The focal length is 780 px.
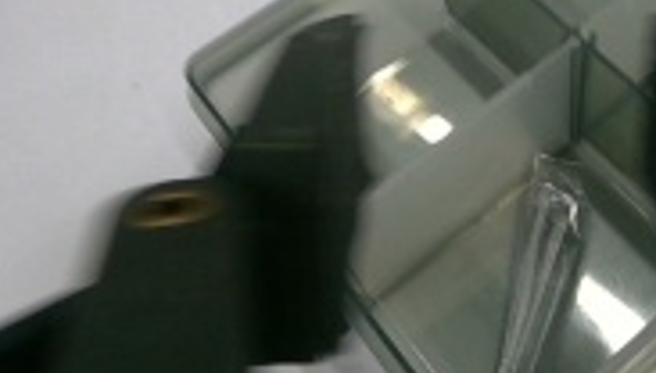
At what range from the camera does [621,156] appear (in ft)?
0.54

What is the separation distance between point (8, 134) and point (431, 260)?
4.73 inches

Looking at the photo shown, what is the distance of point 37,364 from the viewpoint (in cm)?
7.3

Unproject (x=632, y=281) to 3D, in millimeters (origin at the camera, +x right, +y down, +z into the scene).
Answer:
(65, 21, 161)

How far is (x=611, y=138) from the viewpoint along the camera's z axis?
16.2cm

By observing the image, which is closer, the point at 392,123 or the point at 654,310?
the point at 654,310

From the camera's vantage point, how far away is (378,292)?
0.565ft

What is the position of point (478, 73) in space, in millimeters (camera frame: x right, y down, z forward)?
(38, -28, 191)

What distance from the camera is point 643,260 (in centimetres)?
16.3

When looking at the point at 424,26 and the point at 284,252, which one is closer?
the point at 284,252

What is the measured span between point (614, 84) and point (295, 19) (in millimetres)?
68

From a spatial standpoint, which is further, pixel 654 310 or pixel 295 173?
pixel 654 310

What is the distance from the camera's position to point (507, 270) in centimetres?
17.0

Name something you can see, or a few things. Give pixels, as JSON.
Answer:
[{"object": "thin clear bag", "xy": [539, 295]}]

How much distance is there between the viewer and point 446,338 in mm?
167

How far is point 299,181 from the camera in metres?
0.08
